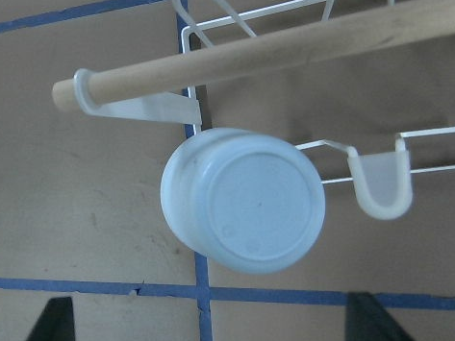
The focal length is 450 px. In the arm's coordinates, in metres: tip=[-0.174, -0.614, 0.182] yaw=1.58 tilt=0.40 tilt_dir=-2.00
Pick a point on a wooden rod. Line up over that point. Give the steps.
Wooden rod: pixel (448, 13)
Where the gripper would land: (279, 237)
Error right in the picture ~ 0.082 m
Error up in the picture ~ 0.098 m
Picture right, in the arm's axes = (cos(yaw), sin(yaw)) = (cos(1.58), sin(1.58)) = (-0.009, 1.000)
Picture up, in the arm's axes = (-sin(yaw), cos(yaw)) = (-1.000, -0.009)
Move = error right * picture right + error up * picture up = 0.082 * (-0.009, 1.000) + 0.098 * (-1.000, -0.009) = (-0.099, 0.081) m
Target = tip + move = (-0.174, -0.614) + (-0.099, 0.081) = (-0.273, -0.533) m
Distance to move = sqrt((-0.099)**2 + 0.081**2) = 0.128 m
Lined up already (within 0.02 m)? 0.128 >= 0.02, so no
